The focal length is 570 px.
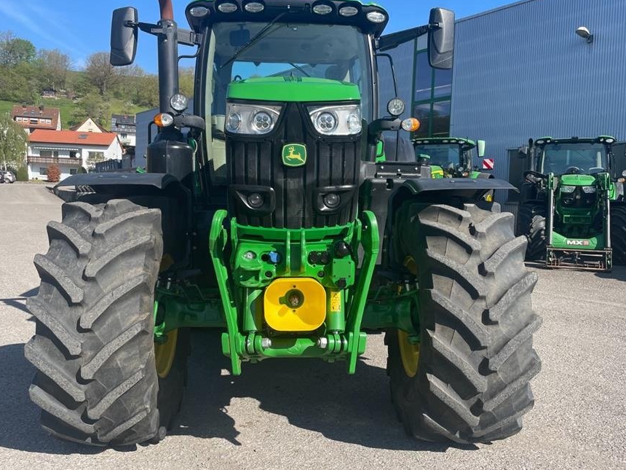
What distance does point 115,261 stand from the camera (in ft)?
9.41

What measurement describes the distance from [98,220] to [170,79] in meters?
1.91

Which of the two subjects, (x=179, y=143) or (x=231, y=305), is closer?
(x=231, y=305)

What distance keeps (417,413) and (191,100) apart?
8.19 ft

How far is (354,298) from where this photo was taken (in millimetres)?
3038

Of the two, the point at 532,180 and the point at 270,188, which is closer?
the point at 270,188

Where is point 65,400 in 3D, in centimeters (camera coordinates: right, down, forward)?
(-121, 81, 279)

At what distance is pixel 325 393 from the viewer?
4.04m

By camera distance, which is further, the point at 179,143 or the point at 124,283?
the point at 179,143

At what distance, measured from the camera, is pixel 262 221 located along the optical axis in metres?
3.06

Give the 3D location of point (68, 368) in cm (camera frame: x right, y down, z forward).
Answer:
(-119, 65, 277)

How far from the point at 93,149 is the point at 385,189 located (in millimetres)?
82874

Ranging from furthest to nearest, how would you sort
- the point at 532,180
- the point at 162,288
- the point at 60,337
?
the point at 532,180 → the point at 162,288 → the point at 60,337

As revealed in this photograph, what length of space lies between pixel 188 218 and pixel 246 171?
83cm

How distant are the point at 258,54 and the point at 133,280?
6.13 feet

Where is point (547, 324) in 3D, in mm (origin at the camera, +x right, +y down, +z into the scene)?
(2642, 1006, 6416)

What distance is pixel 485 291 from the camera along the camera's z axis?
291cm

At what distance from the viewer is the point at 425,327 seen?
9.87 ft

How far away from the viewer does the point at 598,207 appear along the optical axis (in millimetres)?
11384

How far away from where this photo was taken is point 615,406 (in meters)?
3.98

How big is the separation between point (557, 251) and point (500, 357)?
900 centimetres

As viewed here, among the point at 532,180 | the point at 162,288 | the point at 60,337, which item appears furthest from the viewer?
the point at 532,180

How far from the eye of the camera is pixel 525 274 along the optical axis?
10.2ft
